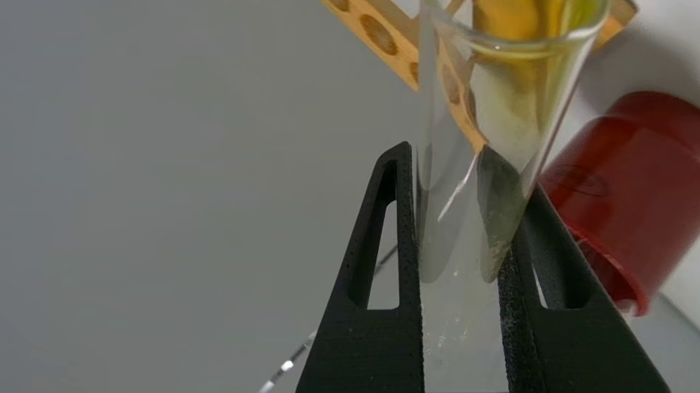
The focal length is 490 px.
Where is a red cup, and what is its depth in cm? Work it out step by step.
Position in the image: (636, 178)
Edges: (568, 145), (698, 235)
Span in pixels = √((698 − 568)² + (235 − 145)²) = 158 px
Actual span ≈ 7.3 cm
Depth = focal length × actual span / span in pixels = 490 × 7.3 / 158 = 22.6 cm
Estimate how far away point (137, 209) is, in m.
0.384
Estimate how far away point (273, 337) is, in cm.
38.8
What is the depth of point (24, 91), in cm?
38.0
